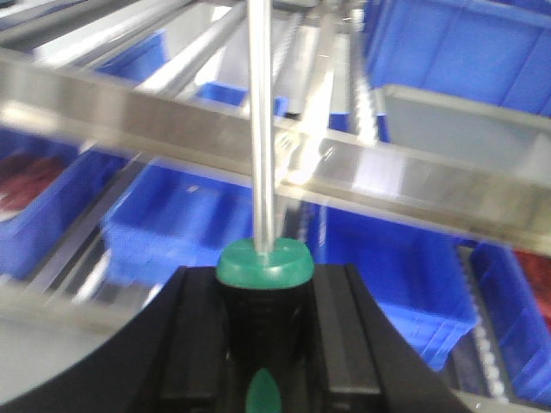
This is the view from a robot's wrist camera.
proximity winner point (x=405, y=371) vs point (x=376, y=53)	point (x=405, y=371)
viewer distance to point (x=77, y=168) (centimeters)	101
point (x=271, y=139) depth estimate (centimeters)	10
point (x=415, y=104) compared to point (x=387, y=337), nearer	point (x=387, y=337)
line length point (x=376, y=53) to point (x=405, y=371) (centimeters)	70
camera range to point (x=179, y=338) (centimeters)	8
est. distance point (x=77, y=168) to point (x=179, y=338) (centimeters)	102
